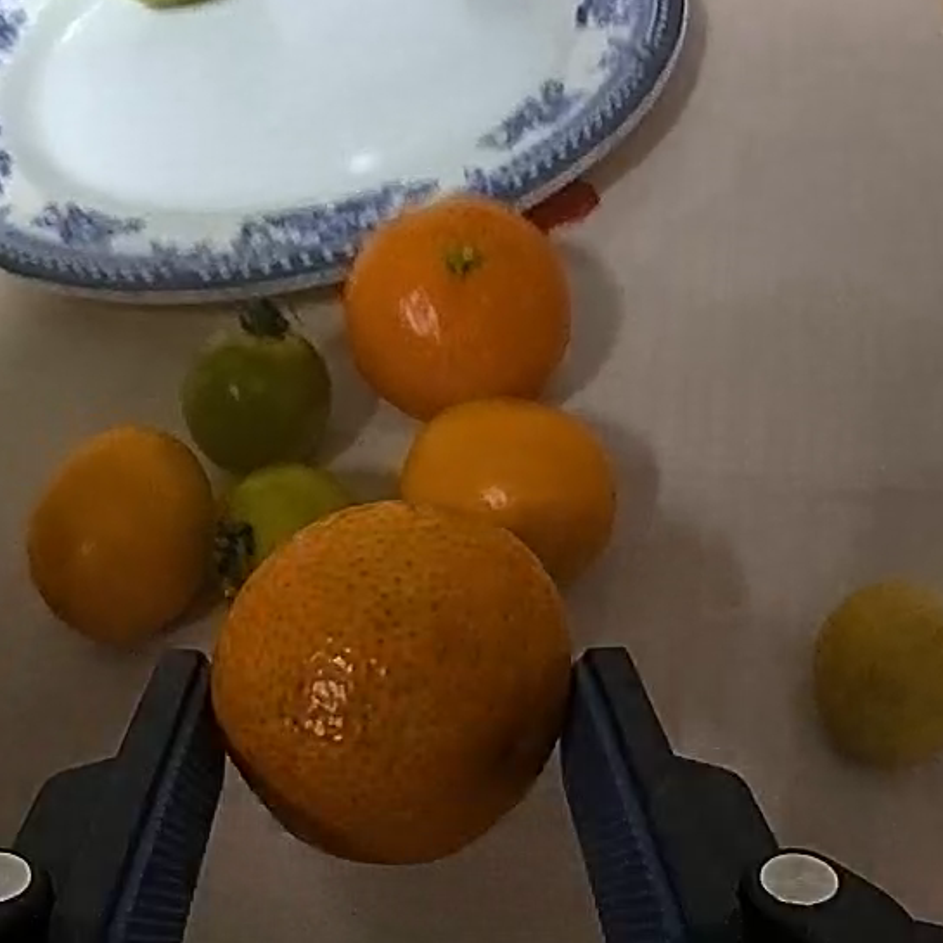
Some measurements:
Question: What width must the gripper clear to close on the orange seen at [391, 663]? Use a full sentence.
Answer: In reality, the orange seen at [391, 663] is 3.6cm wide.

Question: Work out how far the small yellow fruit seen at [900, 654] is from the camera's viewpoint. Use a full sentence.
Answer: In this image, the depth of the small yellow fruit seen at [900, 654] is roughly 14.1cm.

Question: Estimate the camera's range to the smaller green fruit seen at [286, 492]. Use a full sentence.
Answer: The estimated depth of the smaller green fruit seen at [286, 492] from the camera is 17.2cm.

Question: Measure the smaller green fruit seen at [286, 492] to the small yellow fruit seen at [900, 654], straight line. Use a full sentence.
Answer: Going straight from the smaller green fruit seen at [286, 492] to the small yellow fruit seen at [900, 654] covers 9.9cm.

